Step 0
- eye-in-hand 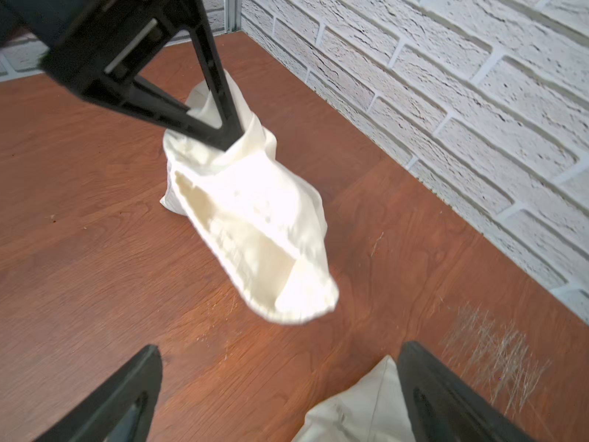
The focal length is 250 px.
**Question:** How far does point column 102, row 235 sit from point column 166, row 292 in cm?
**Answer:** 11.6

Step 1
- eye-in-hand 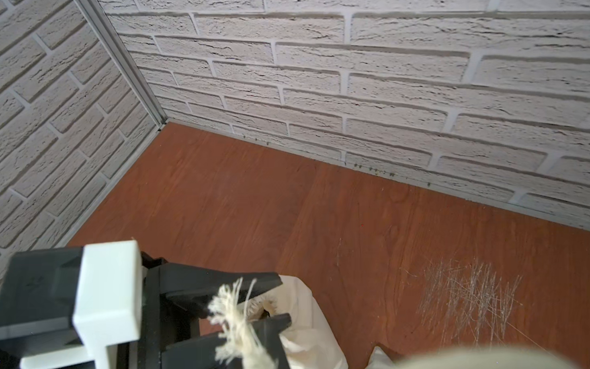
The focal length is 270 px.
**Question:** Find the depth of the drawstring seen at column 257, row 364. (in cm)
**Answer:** 7.5

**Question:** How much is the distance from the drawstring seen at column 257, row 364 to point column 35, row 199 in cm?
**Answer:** 81.0

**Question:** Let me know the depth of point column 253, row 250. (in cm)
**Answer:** 54.8

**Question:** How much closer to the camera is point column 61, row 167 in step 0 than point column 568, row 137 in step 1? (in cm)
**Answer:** 9.2

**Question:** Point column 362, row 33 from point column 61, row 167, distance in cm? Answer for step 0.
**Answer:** 55.7

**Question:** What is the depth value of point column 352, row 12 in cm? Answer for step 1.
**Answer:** 41.0

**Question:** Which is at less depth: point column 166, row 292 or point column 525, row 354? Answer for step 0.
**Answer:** point column 166, row 292

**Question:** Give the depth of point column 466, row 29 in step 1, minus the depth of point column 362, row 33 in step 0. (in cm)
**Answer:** -9.4

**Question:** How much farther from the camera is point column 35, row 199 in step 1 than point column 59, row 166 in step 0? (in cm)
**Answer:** 23.7

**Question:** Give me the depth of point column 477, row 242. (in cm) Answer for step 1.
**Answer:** 51.3

